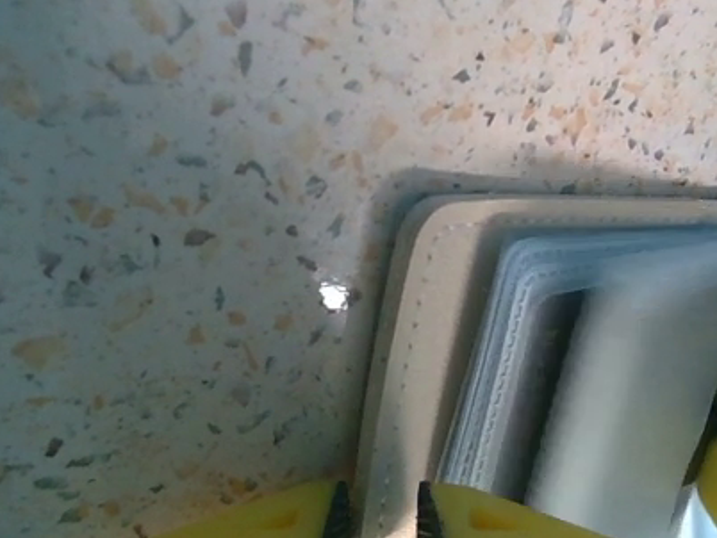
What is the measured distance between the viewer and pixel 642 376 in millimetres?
110

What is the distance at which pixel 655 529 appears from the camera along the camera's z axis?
133mm

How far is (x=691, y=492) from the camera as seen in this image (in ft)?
0.451

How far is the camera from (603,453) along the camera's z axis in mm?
113

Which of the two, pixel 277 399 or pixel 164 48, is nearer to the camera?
pixel 164 48

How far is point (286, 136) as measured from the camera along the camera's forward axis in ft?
0.236

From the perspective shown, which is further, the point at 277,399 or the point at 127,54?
the point at 277,399

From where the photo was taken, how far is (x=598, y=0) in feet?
0.282

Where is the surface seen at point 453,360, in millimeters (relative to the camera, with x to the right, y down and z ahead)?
(13, 12, 95)

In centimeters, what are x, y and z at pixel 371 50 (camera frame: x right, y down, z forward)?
(0.1, -2.3, 7.3)

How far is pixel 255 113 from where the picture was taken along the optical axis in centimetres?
6.9

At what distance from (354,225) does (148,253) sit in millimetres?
23

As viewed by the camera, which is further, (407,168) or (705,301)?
(705,301)

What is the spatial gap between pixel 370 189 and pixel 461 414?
3.7cm

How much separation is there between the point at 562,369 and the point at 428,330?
0.084 feet

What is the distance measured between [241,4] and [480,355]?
2.15 inches

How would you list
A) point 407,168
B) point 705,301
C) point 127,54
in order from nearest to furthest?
1. point 127,54
2. point 407,168
3. point 705,301

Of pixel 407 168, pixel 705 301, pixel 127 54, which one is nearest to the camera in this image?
pixel 127 54

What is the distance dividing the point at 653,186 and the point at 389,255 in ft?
0.158

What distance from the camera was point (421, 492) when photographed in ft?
0.287

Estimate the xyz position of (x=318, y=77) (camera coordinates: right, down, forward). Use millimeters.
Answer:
(-4, -20, 71)

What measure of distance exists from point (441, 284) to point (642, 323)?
0.038m

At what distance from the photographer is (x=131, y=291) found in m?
0.070
